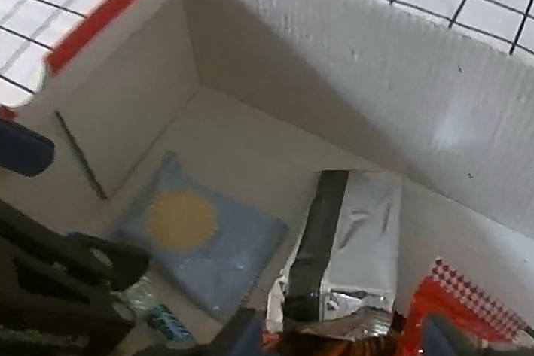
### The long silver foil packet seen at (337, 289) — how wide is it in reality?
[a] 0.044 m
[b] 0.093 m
[a] 0.044 m

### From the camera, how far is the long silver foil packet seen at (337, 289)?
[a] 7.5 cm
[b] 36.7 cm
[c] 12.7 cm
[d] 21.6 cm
[d] 21.6 cm

